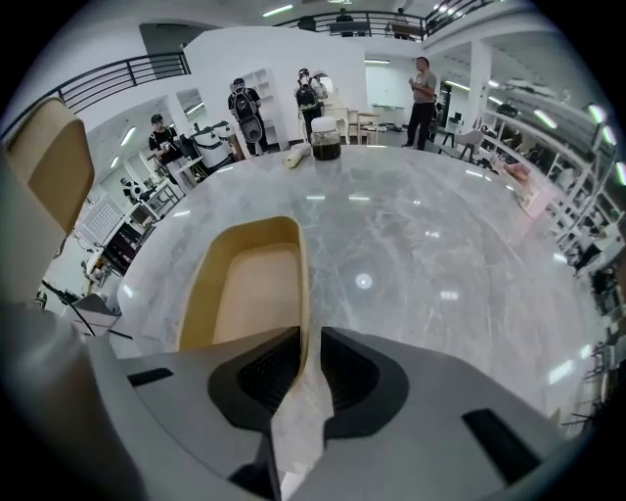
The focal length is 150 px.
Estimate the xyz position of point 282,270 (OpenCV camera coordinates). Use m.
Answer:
(-0.029, 0.017, 0.164)

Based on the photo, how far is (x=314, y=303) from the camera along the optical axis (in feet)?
0.479

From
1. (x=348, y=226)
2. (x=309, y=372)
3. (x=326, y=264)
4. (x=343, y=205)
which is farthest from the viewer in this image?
(x=343, y=205)

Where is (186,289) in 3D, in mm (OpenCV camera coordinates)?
(-188, 52, 187)

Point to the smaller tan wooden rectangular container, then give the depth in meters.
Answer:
[249, 289], 0.158 meters

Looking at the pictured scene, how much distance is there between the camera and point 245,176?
0.399 m

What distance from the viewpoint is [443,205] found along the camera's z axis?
0.196 metres

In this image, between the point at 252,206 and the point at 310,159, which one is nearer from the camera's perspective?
the point at 252,206

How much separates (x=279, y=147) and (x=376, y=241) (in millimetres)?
3849

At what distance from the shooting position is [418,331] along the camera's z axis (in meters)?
0.110

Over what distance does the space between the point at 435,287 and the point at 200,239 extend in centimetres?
37.8

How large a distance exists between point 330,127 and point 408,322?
424 millimetres

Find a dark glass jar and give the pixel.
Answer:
(325, 140)

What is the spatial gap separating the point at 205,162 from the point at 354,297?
3.799 meters

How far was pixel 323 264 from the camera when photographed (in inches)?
6.80

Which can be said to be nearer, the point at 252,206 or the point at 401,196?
the point at 401,196

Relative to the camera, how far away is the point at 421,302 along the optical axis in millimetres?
124

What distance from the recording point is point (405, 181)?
0.825ft

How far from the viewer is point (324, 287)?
15.6 centimetres
